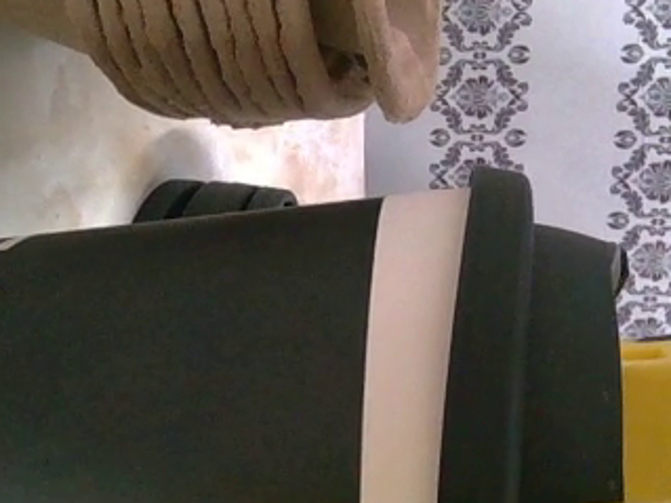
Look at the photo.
Please report the distance between the lens and the surface at column 3, row 226.
A: 95 millimetres B: 25 millimetres C: 49 millimetres D: 186 millimetres
Answer:
D: 186 millimetres
Please report the distance between the lens and the surface at column 76, row 106.
A: 501 millimetres B: 764 millimetres C: 329 millimetres D: 216 millimetres
Answer:
D: 216 millimetres
Please report the distance between the lens and the surface at column 297, row 310.
A: 110 millimetres B: 63 millimetres
Answer:
A: 110 millimetres
